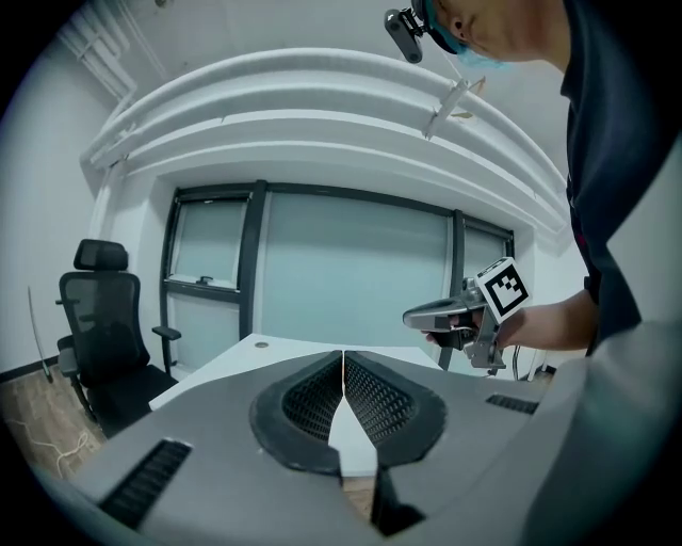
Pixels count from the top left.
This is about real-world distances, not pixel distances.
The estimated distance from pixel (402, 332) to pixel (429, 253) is 72.4 cm.
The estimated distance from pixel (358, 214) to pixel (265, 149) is 82.8 cm.
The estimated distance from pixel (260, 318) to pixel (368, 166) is 134.4 cm.
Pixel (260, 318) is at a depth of 117.4 cm.
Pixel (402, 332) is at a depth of 127.2 cm.
